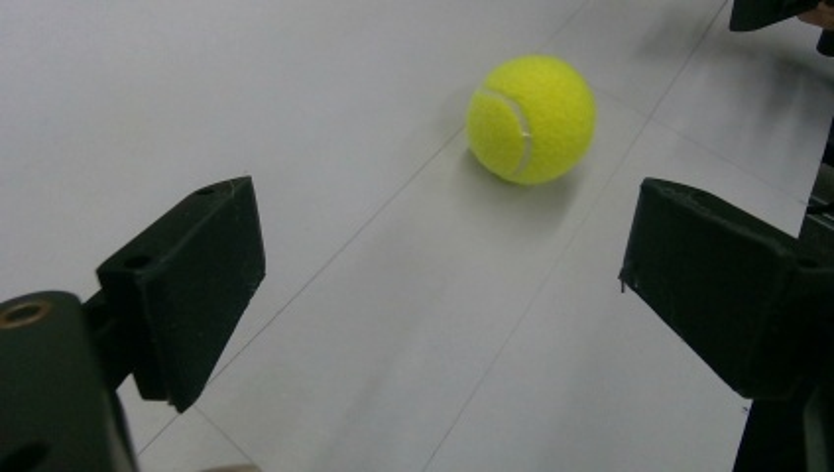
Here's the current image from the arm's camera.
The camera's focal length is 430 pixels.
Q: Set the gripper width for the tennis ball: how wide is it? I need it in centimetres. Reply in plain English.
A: It measures about 6.3 centimetres.
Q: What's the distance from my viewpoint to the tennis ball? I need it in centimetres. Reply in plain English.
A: 20.0 centimetres, roughly.
